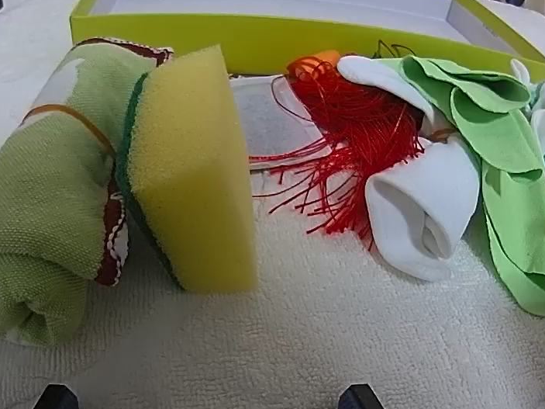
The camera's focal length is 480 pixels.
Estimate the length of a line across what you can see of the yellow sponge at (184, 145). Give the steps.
Real size: about 7.2 cm
Opposite edges: (176, 57), (200, 292)
Size in the image = sqrt((200 - 176)^2 + (292 - 57)^2) = 236 px
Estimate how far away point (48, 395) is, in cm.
10.6
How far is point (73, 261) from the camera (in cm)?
10.5
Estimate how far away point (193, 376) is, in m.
0.126
